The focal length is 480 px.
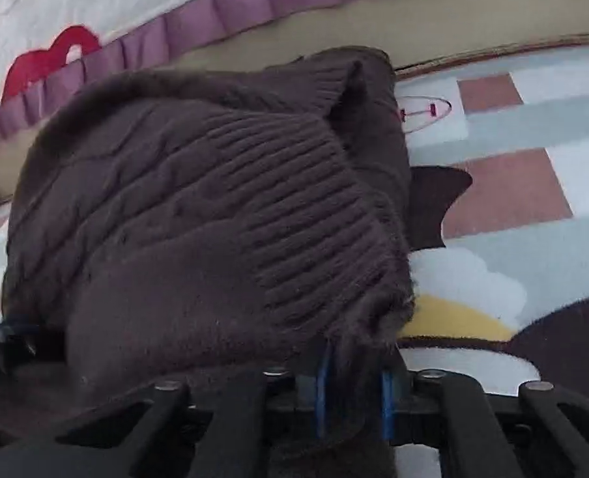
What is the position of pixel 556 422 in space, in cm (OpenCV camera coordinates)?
(4.3, 3.1, 6.8)

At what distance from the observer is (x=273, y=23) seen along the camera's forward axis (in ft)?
1.357

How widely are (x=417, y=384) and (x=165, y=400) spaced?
2.01 inches

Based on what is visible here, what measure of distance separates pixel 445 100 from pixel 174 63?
272mm

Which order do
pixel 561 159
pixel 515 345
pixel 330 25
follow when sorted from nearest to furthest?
pixel 515 345 → pixel 561 159 → pixel 330 25

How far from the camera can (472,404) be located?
0.080 metres

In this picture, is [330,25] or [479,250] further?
[330,25]

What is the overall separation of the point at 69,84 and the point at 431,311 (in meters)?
0.475

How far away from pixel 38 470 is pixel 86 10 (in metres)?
0.495

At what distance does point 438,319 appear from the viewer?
0.619ft

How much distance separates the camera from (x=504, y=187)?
0.232 m

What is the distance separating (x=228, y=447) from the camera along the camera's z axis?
6.9 cm

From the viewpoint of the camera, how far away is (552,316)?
0.164 metres

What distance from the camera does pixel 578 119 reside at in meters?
0.250

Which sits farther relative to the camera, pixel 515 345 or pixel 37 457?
pixel 515 345

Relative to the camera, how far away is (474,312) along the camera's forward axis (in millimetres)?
183

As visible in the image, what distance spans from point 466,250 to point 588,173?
8.0 centimetres

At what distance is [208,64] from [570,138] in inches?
13.42

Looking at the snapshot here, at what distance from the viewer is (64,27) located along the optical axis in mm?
448

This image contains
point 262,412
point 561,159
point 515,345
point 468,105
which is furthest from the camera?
point 468,105

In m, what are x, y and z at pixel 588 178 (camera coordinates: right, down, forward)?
(0.145, -0.031, 0.211)

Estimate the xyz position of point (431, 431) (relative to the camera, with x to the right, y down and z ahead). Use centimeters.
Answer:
(2.6, 3.8, 8.8)

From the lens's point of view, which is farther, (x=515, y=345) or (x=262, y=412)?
(x=515, y=345)
